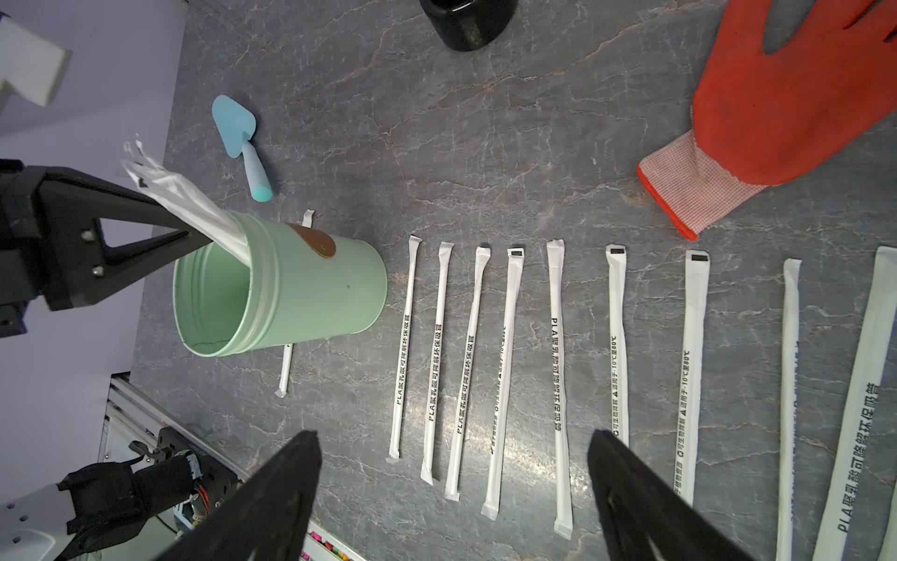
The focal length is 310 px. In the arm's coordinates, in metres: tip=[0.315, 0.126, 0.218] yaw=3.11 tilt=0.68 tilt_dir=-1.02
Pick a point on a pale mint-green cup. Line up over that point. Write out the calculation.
Pale mint-green cup: at (301, 291)
Going straight down, the gripper lands at: (544, 355)
Gap right in the image ≈ -0.176 m
Gap up in the image ≈ 0.049 m
Image right, in the arm's axes = (cos(yaw), sin(yaw)) = (cos(3.11), sin(3.11)) = (-1.000, 0.032)
Image up, in the arm's axes = (-sin(yaw), cos(yaw)) = (-0.032, -1.000)
Move = gap right · image right + gap up · image up = -0.176 · (-1.000, 0.032) + 0.049 · (-0.032, -1.000) = (0.174, -0.055) m
Target = tip + move = (0.315, 0.126) + (0.174, -0.055) = (0.489, 0.071) m
Length of the move = √(0.174² + (-0.055)²) = 0.182 m
Lined up to begin with (within 0.02 m)? 0.182 ≥ 0.02, so no
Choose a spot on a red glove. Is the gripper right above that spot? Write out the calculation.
Red glove: at (801, 97)
Going straight down, the gripper lands at: (544, 355)
Gap right in the image ≈ 0.173 m
Gap up in the image ≈ 0.174 m
Image right, in the arm's axes = (cos(yaw), sin(yaw)) = (cos(3.11), sin(3.11)) = (-1.000, 0.032)
Image up, in the arm's axes = (-sin(yaw), cos(yaw)) = (-0.032, -1.000)
Move = gap right · image right + gap up · image up = 0.173 · (-1.000, 0.032) + 0.174 · (-0.032, -1.000) = (-0.179, -0.168) m
Target = tip + move = (0.315, 0.126) + (-0.179, -0.168) = (0.136, -0.042) m
Length of the move = √((-0.179)² + (-0.168)²) = 0.245 m
Lined up (within 0.02 m)? 0.245 ≥ 0.02, so no
